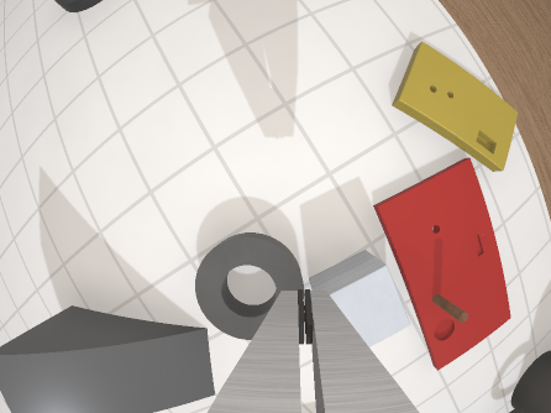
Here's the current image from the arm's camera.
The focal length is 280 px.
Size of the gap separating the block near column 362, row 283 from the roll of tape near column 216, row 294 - 0.004 metres
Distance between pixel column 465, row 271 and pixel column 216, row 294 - 0.166 metres
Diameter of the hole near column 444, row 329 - 0.018 metres
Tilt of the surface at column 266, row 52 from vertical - 90°
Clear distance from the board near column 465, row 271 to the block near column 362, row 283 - 0.016 metres
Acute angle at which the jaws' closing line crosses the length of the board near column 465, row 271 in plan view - 64°
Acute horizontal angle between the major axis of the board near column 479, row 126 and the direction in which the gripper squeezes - 25°
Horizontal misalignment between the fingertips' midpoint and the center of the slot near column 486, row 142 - 0.154 metres
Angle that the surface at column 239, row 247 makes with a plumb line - 90°
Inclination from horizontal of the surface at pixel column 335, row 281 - 90°
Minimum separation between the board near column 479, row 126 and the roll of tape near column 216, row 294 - 0.114 metres
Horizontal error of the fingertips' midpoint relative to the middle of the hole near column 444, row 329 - 0.122 metres
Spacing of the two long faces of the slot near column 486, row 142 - 0.010 metres
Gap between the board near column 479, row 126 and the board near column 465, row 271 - 0.005 metres
